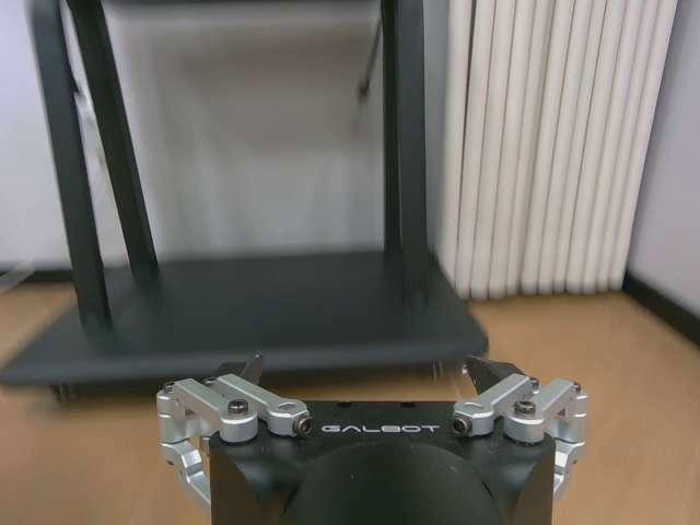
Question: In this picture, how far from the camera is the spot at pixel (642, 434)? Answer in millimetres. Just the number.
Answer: 565

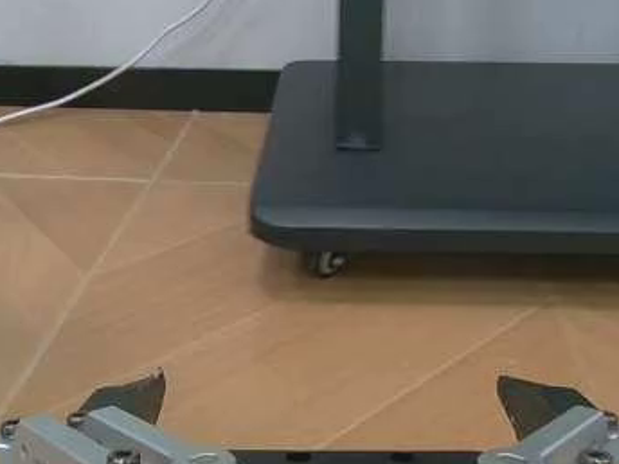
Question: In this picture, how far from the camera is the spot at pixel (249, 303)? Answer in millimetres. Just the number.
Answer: 584

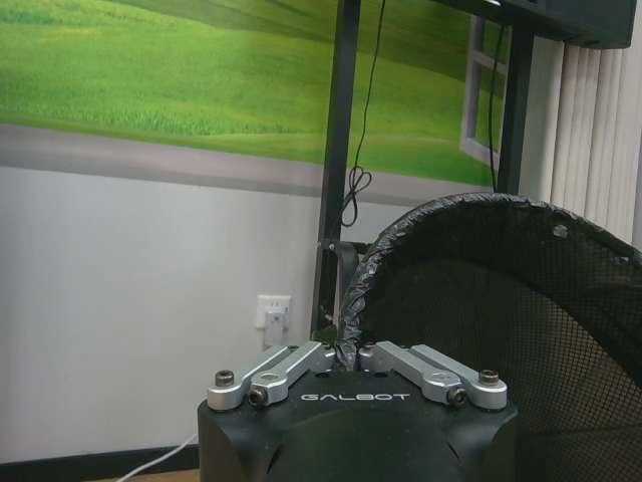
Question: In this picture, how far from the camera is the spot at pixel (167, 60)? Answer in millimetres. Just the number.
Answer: 882

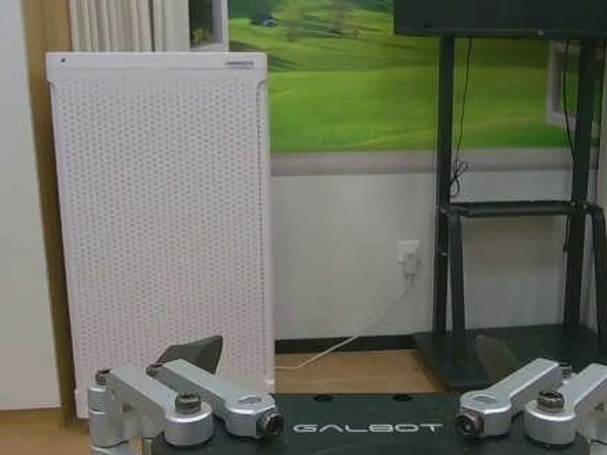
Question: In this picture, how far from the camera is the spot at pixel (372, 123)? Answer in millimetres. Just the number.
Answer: 1964

